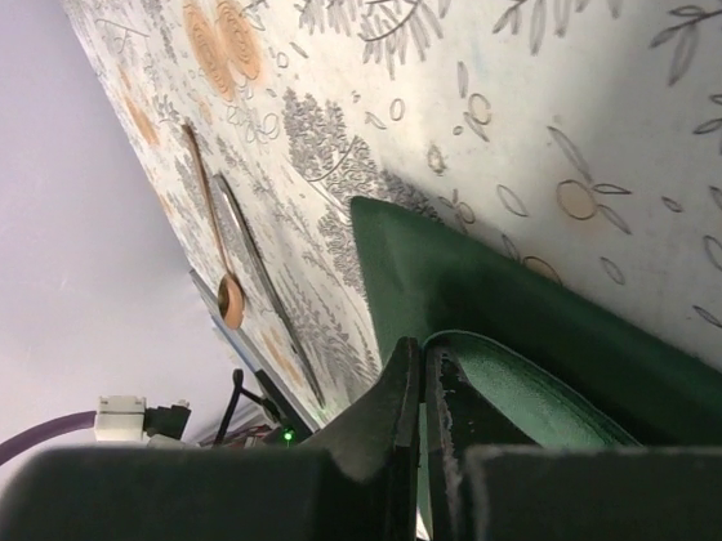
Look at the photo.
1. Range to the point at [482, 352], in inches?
The camera is 5 in from the point at [482, 352].
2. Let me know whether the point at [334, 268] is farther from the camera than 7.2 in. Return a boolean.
true
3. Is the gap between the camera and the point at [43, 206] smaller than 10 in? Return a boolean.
false
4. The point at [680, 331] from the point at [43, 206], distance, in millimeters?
approx 678 mm
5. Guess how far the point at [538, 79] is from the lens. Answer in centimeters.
The point at [538, 79] sits about 9 cm away.
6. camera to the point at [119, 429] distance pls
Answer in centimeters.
Looks like 24 cm.
